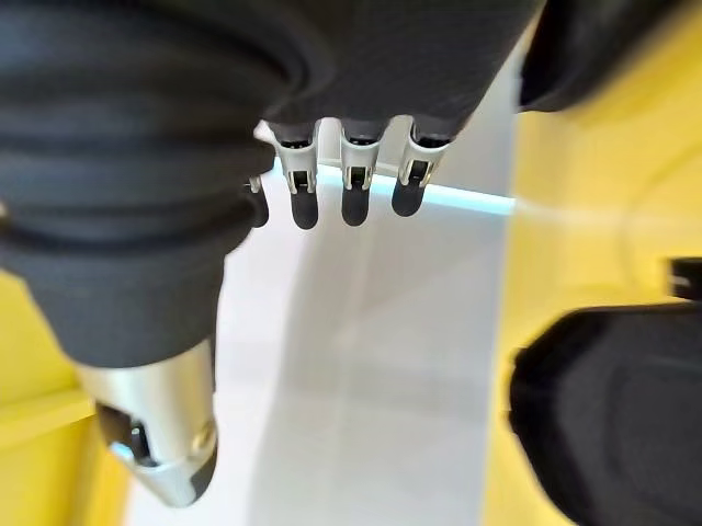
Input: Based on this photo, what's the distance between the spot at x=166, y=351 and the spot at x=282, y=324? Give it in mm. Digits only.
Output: 606
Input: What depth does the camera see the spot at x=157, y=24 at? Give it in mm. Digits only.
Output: 40
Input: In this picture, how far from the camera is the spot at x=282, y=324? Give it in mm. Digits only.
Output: 662
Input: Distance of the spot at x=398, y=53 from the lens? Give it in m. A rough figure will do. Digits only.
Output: 0.07
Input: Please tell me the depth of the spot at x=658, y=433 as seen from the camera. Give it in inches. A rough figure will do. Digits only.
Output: 7
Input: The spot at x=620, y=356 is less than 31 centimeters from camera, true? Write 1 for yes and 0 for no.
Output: 1
